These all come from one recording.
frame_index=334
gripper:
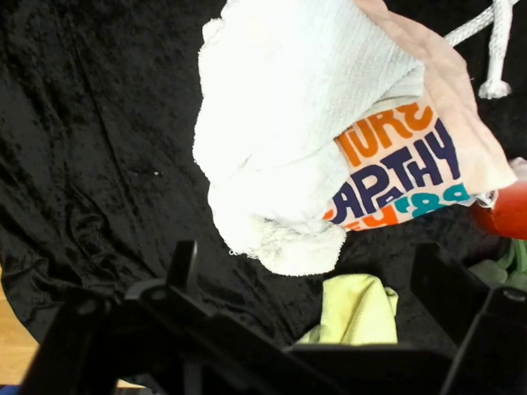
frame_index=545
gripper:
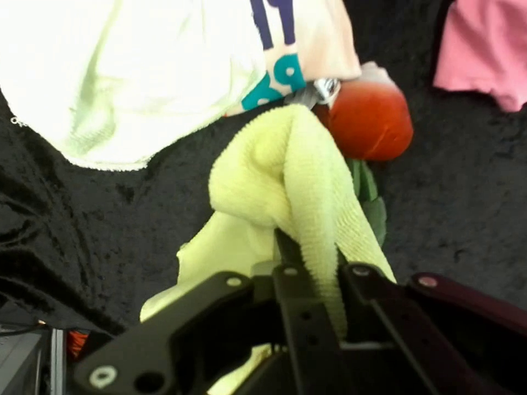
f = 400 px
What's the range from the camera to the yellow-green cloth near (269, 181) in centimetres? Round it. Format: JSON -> {"answer_cm": 17}
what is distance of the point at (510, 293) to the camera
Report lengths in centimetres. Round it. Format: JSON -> {"answer_cm": 46}
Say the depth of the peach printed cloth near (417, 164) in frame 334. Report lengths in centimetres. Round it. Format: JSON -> {"answer_cm": 35}
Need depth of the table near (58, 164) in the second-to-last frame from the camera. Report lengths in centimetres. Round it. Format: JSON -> {"answer_cm": 48}
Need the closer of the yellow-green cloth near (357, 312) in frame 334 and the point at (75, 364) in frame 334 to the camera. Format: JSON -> {"answer": "point at (75, 364) in frame 334"}
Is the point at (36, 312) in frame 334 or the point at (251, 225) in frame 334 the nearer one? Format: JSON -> {"answer": "point at (251, 225) in frame 334"}
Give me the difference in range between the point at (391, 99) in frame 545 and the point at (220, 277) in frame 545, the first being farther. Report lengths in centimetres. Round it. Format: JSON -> {"answer_cm": 19}
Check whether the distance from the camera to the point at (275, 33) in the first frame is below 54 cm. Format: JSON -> {"answer": true}
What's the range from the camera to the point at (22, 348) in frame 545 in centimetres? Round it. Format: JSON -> {"answer_cm": 120}
